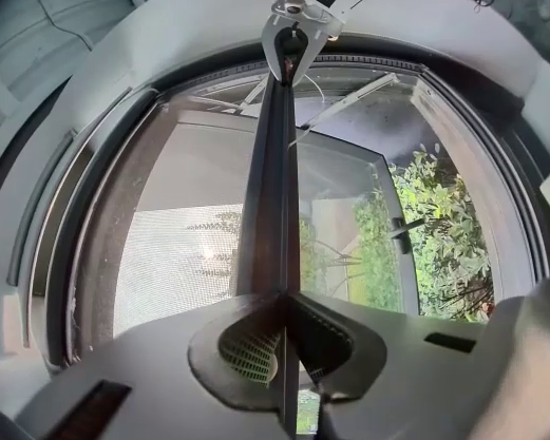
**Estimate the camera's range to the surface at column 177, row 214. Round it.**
It's about 34 cm away.

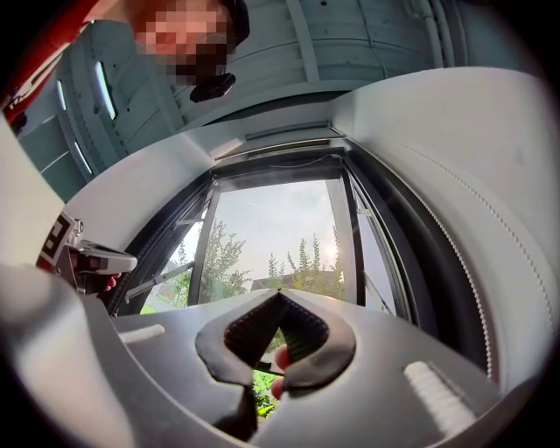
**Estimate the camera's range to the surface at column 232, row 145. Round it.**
It's about 91 cm away.

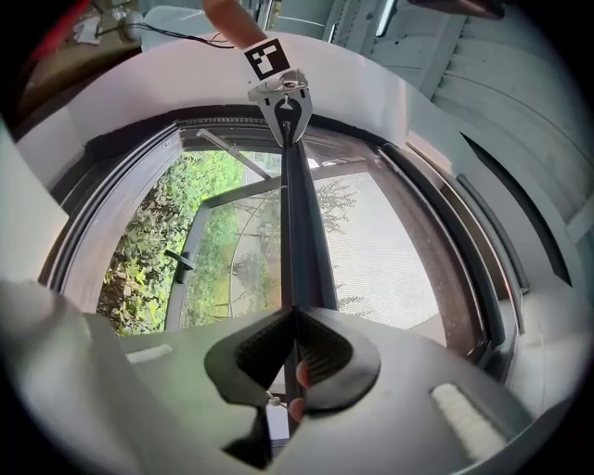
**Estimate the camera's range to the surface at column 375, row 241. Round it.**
It's about 36 cm away.

